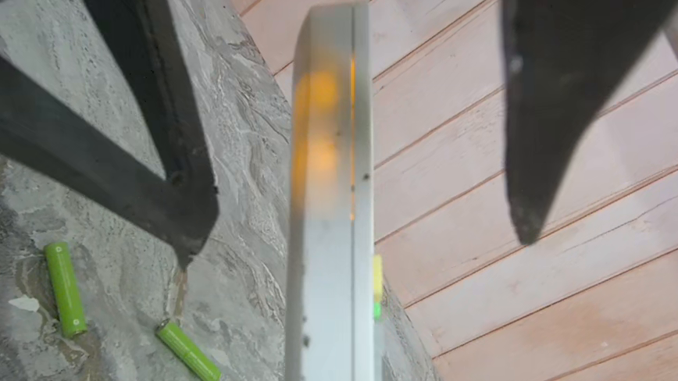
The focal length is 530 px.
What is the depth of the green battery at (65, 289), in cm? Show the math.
Physical size: about 4.3 cm
Edges: (55, 243), (76, 335)
Size in the image = sqrt((76 - 55)^2 + (335 - 243)^2) = 94 px
Distance = focal length * physical size / size in the image = 530 * 4.3 / 94 = 24.2 cm
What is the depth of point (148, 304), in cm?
29.2
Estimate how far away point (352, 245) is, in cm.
8.1
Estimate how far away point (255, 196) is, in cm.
42.8
